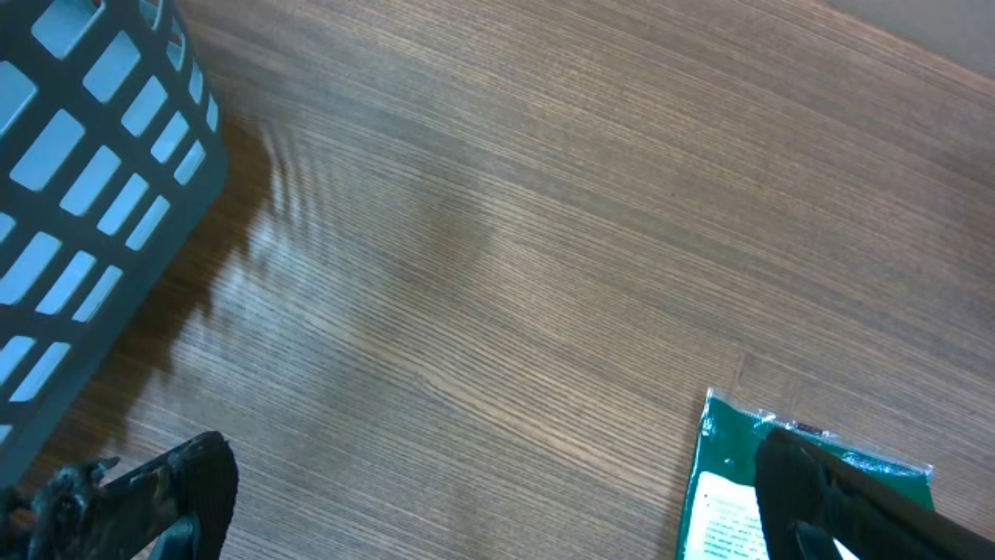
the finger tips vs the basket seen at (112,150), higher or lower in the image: lower
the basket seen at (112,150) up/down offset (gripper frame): 3 cm up
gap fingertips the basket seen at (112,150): 19 cm
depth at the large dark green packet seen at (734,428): 27 cm
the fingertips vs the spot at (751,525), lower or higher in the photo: higher
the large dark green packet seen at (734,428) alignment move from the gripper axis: 13 cm to the right; 12 cm down
